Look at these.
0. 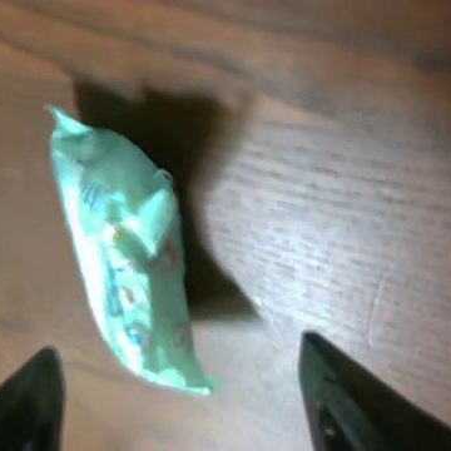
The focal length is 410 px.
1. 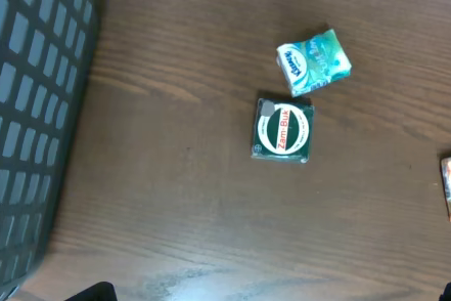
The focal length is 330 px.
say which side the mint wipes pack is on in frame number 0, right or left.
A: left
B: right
A

